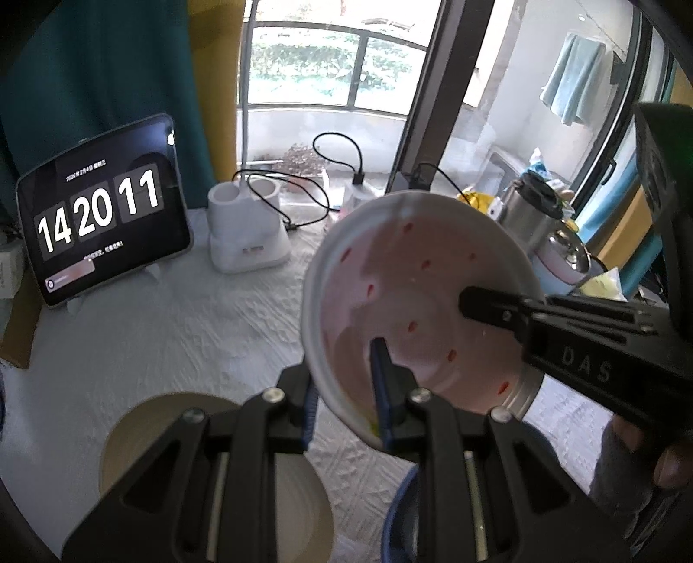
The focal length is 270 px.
**Could you estimate how far pixel <147, 250> is from the camera in inches?**
10.1

**Range to pixel <546, 429> in inches?**
8.7

**Compute the depth of pixel <301, 54> in camera coordinates. (Unit: inches)**
49.5

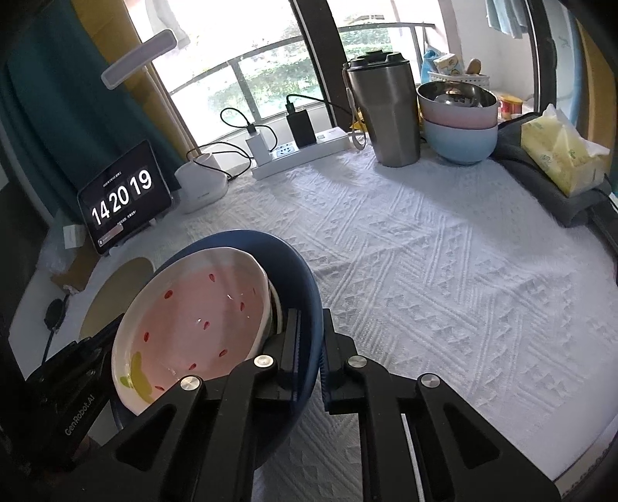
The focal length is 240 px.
**Could you estimate how far pixel <363, 77> is from the camera in inches?**
9.1

**Range to pixel <436, 337> in inches?**
5.9

**Compute the depth of pixel <317, 327> in camera coordinates. (Unit: inches)**
3.9

